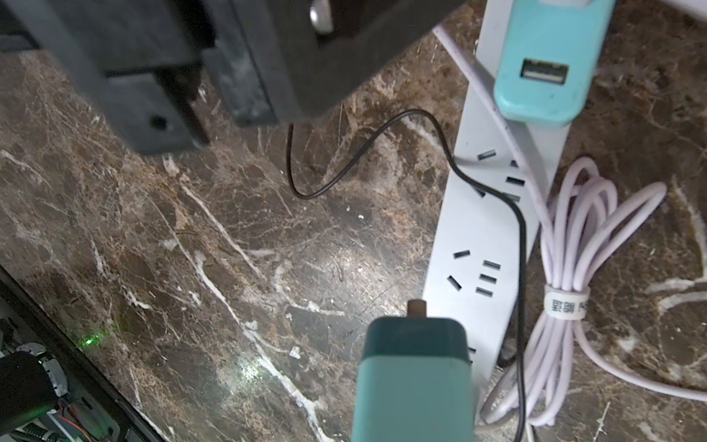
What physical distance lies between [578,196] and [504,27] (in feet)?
0.23

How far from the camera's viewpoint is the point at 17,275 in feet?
1.41

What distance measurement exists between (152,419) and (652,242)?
0.43 meters

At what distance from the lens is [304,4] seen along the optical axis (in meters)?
0.07

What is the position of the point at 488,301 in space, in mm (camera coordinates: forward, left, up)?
(167, -64, -36)

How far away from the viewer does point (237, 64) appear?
7.3 cm

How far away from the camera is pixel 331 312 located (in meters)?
0.25

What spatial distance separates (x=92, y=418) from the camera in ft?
1.29

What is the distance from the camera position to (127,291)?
34.7cm

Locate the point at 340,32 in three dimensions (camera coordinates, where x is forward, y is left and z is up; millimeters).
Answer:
(76, 1, 33)

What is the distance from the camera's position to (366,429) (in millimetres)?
75

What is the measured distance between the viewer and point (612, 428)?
0.17 meters

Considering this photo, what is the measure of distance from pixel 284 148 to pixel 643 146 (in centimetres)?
19.0

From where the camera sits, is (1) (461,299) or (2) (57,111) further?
(2) (57,111)

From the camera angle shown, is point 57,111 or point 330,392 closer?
point 330,392

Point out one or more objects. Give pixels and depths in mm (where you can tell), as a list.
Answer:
- strip (486, 245): 164 mm
- thin black wire (521, 256)
- coiled lilac cable (573, 256)

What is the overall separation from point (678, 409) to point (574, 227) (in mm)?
108

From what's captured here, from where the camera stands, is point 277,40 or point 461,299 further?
point 461,299
